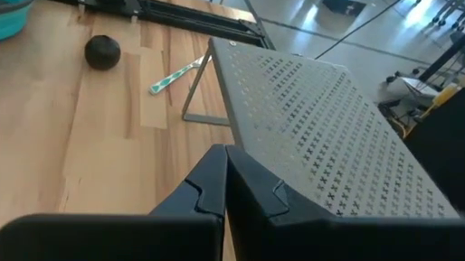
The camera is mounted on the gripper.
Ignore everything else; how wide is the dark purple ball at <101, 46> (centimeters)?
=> Around 5.5 centimeters
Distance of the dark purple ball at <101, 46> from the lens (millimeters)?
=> Around 473 millimeters
